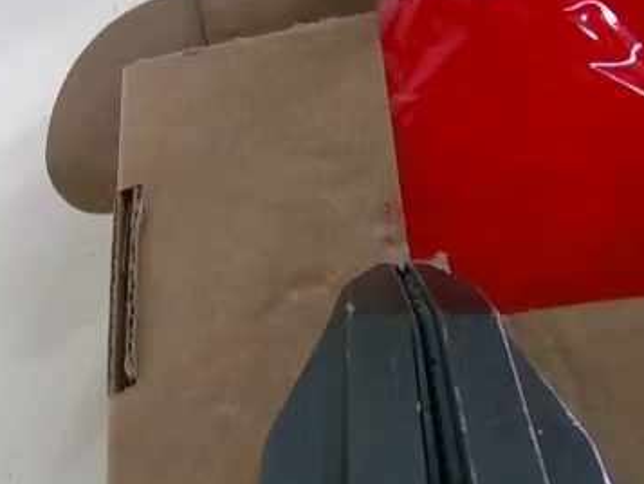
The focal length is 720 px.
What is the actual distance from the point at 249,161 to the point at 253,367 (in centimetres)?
3.7

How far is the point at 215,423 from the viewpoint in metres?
0.099

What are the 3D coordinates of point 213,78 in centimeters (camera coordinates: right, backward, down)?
(-2.0, -13.2, -3.0)

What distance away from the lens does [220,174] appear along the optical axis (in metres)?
0.122

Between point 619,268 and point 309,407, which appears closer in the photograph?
point 309,407

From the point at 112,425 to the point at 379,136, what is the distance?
0.060 metres

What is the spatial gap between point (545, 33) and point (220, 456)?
3.22 inches

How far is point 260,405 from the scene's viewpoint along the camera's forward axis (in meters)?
0.101

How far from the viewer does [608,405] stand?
0.091 m

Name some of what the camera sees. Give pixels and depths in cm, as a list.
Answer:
- red tape (572, 120): 10.7 cm

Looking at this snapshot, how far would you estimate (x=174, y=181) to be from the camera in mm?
124

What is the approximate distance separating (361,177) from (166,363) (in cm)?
4.1

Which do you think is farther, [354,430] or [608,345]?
[608,345]

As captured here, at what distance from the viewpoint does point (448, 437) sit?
6.1 centimetres

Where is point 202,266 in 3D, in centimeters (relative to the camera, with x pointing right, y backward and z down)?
(-1.9, -11.5, 0.4)

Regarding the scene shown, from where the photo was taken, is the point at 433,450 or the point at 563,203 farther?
the point at 563,203

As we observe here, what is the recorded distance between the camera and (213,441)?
0.098 m

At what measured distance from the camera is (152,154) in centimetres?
12.7
